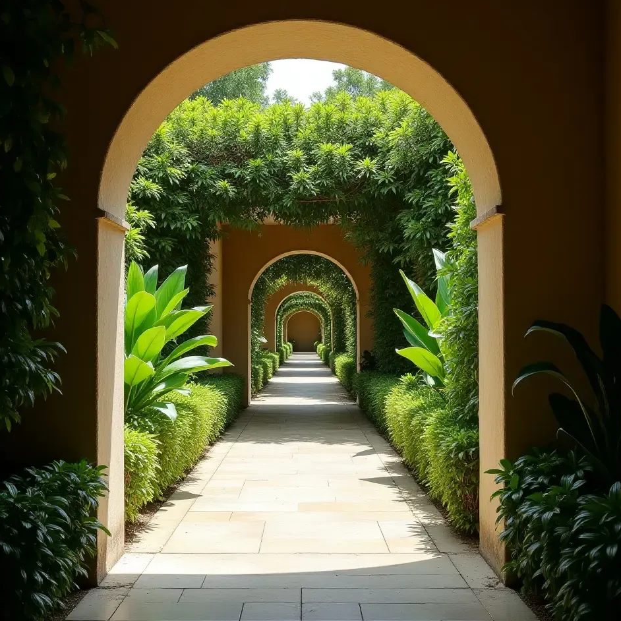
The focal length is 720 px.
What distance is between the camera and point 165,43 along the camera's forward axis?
12.5 ft

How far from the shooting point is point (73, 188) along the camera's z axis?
3789mm

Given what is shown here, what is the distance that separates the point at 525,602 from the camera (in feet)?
11.3

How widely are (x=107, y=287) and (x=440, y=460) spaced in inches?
98.1

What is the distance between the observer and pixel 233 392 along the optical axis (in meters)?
10.6

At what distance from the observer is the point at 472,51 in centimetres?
382

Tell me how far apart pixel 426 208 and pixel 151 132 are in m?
4.66

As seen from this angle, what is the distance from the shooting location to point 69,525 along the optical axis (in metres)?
2.99

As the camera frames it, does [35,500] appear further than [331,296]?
No

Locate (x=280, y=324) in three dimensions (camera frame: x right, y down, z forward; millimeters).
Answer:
(-1392, 627, 33167)

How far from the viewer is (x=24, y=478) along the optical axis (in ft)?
11.4

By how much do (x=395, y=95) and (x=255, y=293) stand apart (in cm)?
756

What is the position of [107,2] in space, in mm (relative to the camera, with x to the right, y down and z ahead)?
(-1071, -1620, 3765)

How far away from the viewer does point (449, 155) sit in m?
6.04

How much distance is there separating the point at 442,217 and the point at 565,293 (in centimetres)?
469

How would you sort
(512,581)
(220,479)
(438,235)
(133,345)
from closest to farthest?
(512,581), (133,345), (220,479), (438,235)

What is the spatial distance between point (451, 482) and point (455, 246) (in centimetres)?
163

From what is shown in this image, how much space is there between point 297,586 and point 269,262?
10238 millimetres

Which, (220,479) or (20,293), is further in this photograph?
(220,479)

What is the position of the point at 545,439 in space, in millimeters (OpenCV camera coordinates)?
(1232, 676, 3766)

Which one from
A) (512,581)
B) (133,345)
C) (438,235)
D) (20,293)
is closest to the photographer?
(20,293)

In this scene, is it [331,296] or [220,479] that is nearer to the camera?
[220,479]

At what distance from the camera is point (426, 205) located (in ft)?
27.5
